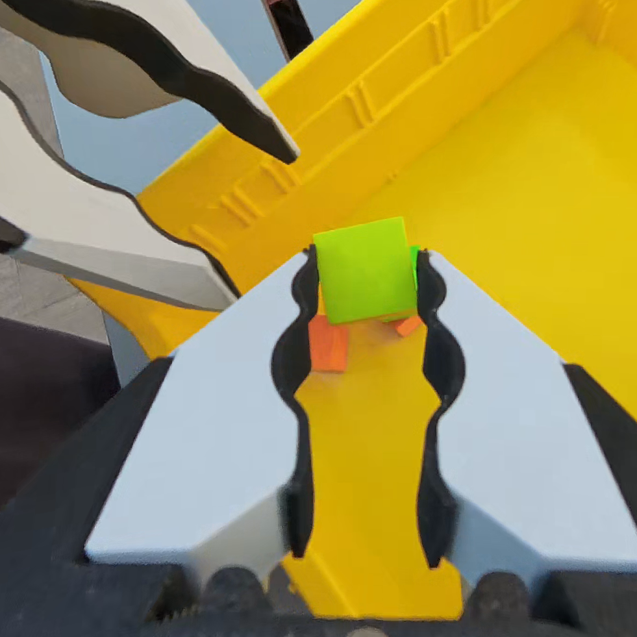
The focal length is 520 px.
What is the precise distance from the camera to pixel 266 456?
7.7 cm

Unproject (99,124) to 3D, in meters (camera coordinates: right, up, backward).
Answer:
(-0.140, 0.127, -0.353)

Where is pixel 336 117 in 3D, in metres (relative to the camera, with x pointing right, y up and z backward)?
(0.009, 0.088, -0.225)

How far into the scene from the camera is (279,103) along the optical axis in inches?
8.03

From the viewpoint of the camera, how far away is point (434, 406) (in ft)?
0.837

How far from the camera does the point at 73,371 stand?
34.7 centimetres

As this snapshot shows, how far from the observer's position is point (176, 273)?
0.482 ft

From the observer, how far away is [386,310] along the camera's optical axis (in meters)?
0.138

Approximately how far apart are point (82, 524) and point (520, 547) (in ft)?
0.180

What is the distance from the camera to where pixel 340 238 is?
0.141 metres

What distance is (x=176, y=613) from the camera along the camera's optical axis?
0.065 m

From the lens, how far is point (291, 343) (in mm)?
101

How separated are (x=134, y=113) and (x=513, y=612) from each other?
0.605 feet

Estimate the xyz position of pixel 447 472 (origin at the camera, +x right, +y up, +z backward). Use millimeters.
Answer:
(18, -21, -72)
